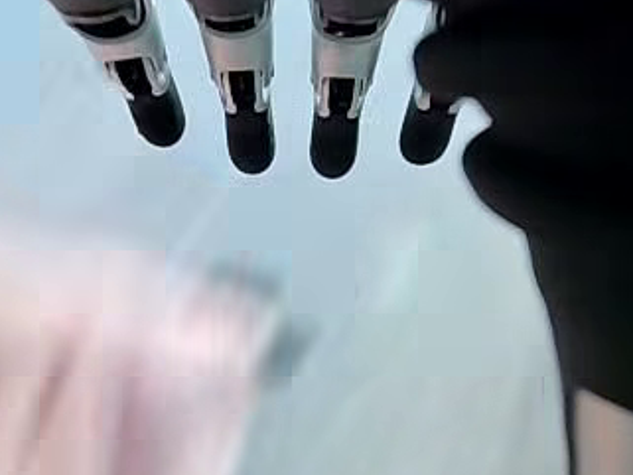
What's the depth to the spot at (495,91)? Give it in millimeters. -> It's about 69 millimeters away.
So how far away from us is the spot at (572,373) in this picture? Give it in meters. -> About 0.087 meters.
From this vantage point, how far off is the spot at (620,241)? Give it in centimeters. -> Depth: 6.7 centimeters.
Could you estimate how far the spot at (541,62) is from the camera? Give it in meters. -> The depth is 0.062 meters.
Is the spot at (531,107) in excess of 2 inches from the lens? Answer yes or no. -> yes
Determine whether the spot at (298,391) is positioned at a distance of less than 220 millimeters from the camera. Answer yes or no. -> no
